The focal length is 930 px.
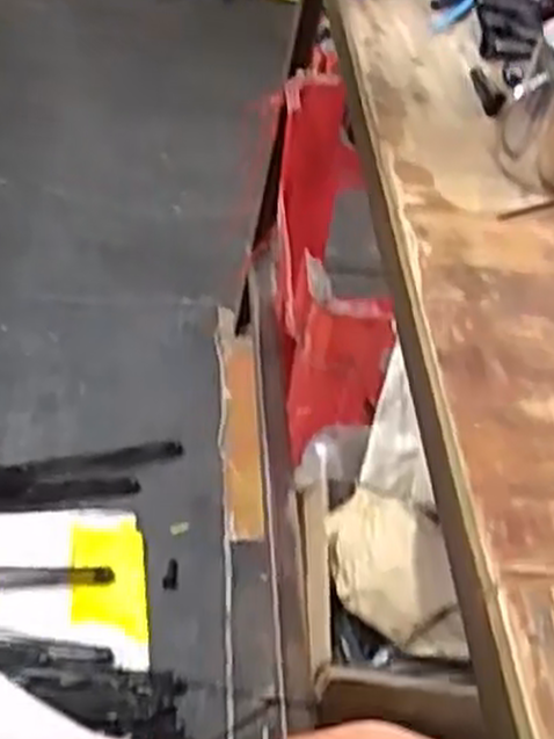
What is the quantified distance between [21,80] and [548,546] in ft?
5.460

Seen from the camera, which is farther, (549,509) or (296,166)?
(296,166)

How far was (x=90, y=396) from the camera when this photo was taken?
141.5 cm

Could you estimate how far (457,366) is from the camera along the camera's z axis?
583mm

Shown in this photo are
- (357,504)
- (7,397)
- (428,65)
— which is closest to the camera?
(428,65)

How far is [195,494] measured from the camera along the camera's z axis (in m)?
1.324

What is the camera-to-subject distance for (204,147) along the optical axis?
1.896 metres

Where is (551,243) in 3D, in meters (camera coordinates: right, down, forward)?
(0.200, -0.092, 0.669)

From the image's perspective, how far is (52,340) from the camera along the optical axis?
4.813 ft

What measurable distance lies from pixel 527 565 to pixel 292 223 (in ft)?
2.897

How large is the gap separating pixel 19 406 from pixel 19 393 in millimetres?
21

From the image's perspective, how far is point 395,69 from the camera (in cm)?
81.0

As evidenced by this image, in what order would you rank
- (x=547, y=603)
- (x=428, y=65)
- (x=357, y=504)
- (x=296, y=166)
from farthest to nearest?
(x=296, y=166), (x=357, y=504), (x=428, y=65), (x=547, y=603)

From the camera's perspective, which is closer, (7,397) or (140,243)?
(7,397)

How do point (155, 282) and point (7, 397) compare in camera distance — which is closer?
point (7, 397)

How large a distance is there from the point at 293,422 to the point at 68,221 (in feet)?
2.335

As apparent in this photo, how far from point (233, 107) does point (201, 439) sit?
797 mm

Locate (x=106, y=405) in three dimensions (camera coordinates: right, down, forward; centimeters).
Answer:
(-25.1, 4.7, 141.2)

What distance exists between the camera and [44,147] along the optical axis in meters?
1.781

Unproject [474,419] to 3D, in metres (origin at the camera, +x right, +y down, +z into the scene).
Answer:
(0.116, 0.027, 0.556)

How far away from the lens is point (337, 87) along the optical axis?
45.41 inches

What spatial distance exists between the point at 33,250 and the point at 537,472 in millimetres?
1262

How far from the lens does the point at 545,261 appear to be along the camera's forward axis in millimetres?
657
